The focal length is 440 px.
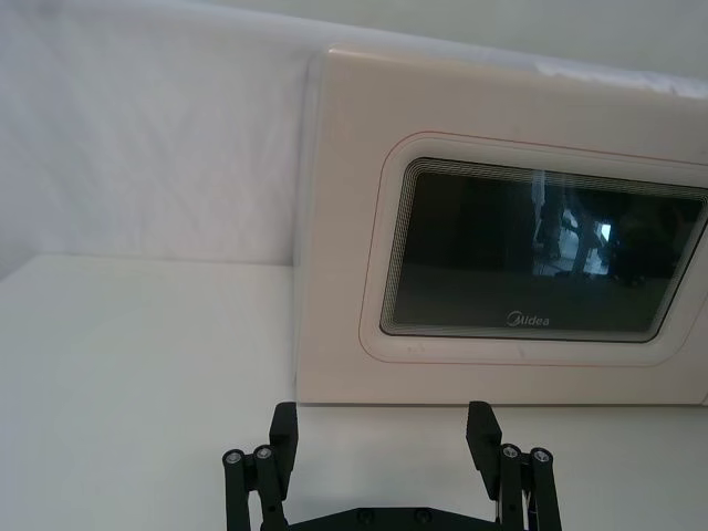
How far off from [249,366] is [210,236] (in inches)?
8.93

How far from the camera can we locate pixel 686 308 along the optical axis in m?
0.332

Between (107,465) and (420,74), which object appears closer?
(420,74)

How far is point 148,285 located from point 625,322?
1.547ft

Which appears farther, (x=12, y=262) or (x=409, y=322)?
(x=12, y=262)

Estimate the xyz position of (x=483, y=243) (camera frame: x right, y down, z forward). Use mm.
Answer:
(83, -14, 290)

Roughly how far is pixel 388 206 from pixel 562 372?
0.662ft

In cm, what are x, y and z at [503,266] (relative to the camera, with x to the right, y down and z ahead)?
(10.0, 0.0, 30.0)

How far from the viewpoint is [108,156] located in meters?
0.497

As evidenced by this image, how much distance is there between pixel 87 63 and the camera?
453mm

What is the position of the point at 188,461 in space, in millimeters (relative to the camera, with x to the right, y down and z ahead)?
(-116, 135, 300)

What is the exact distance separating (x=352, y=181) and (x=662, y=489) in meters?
0.303

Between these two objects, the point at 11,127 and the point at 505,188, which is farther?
the point at 11,127

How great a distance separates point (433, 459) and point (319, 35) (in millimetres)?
434

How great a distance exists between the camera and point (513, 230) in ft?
0.945

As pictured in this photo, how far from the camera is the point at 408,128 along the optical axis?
245 mm

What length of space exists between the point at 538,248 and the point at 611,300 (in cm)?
8.1

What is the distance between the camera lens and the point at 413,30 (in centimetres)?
59.5

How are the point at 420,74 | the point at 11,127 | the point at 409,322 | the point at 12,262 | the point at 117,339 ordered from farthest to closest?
the point at 12,262
the point at 11,127
the point at 117,339
the point at 409,322
the point at 420,74

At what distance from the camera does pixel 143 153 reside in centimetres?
50.1

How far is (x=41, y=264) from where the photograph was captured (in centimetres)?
50.3

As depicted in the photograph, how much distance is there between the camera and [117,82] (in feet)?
1.525

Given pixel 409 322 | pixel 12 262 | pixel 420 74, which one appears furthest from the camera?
pixel 12 262
